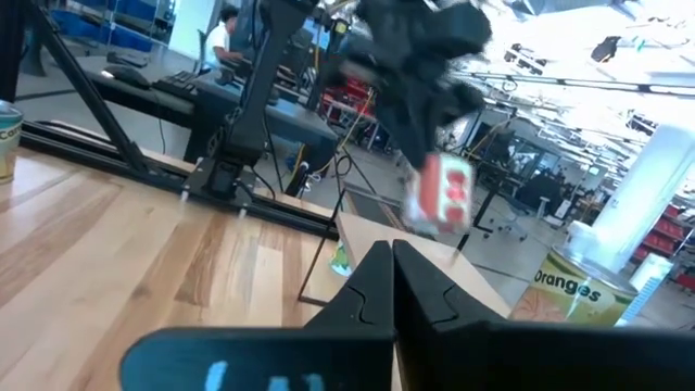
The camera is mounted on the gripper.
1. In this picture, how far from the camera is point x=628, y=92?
Roughly 4390 mm
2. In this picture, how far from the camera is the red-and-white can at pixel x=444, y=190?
Roughly 312 mm
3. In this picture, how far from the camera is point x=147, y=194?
Roughly 605 mm
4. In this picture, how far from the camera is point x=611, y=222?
Roughly 4330 mm
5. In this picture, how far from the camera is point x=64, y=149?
Roughly 605 mm
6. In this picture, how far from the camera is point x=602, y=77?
Roughly 4453 mm
